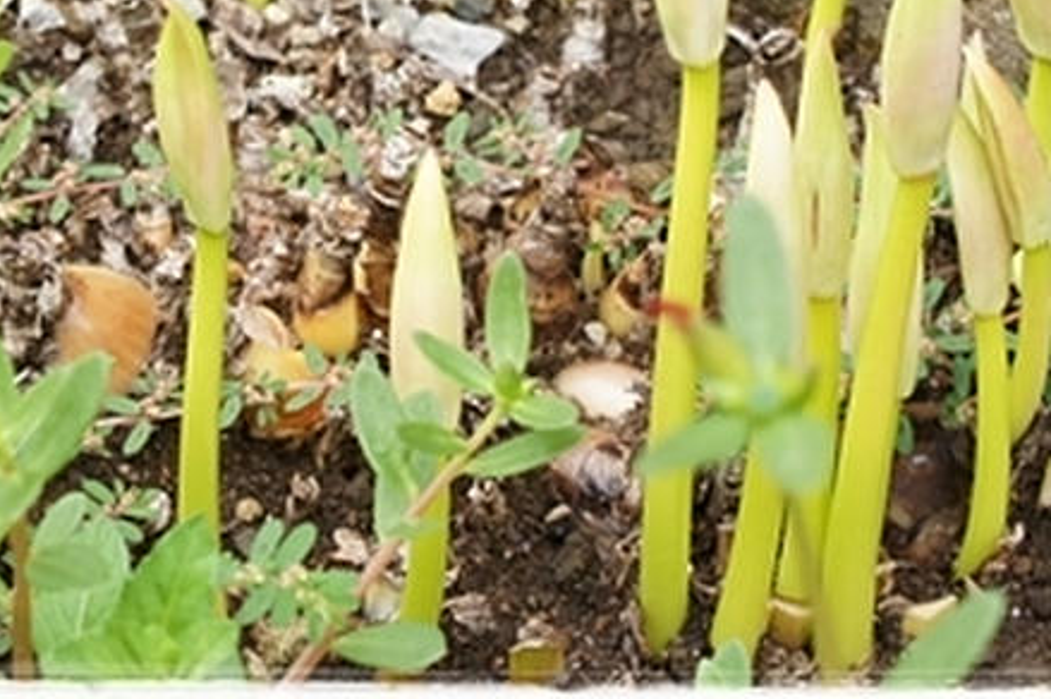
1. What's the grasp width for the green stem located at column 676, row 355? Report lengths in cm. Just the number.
0.8
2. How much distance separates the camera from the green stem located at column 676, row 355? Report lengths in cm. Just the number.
96.9
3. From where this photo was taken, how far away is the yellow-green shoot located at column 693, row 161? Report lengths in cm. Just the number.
97.6
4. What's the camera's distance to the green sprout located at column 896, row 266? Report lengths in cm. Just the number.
95.0
